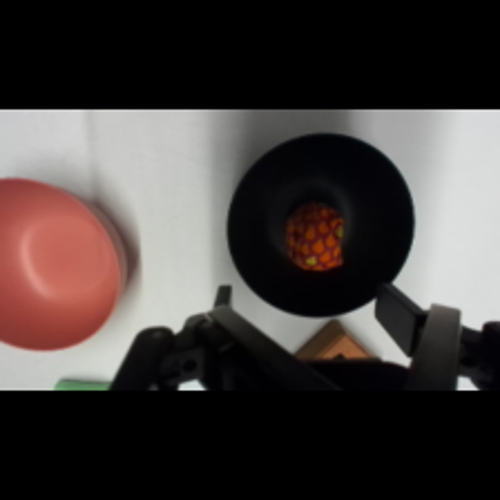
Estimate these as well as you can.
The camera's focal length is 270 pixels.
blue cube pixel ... No blue cube in view
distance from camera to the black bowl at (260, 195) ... 30 cm
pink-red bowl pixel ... (50, 273)
